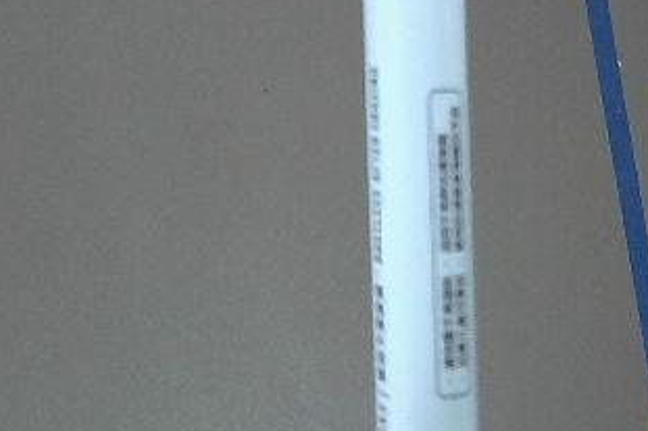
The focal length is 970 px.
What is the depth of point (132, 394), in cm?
55.5
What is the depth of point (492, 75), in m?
0.470
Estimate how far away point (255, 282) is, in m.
0.523
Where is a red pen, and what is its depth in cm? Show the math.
Location: (415, 236)
Edge pixels: (371, 255), (471, 252)
Span in pixels = sqrt((471 - 371)^2 + (255 - 252)^2) = 100 px
Actual span: about 1.4 cm
Distance = focal length * actual span / span in pixels = 970 * 1.4 / 100 = 13.6 cm
